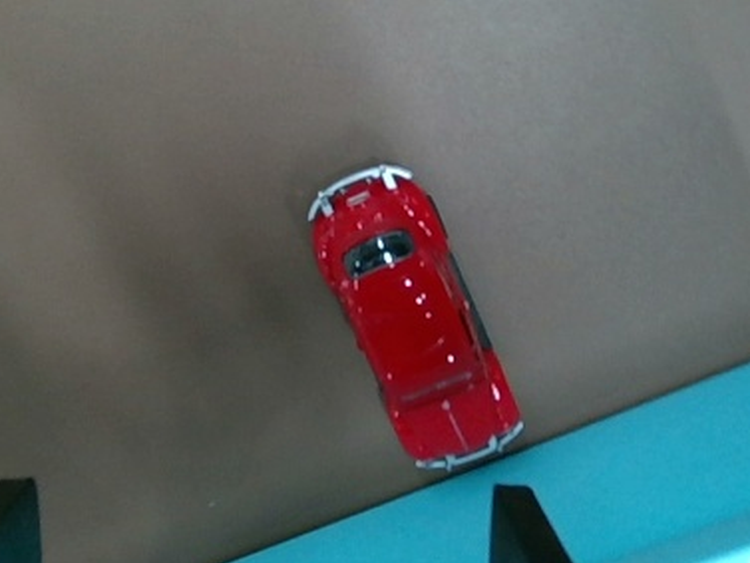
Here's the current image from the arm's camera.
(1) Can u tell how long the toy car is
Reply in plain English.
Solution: The actual length of the toy car is close to 11.6 cm.
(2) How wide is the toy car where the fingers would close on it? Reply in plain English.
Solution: The toy car measures 4.2 cm across.
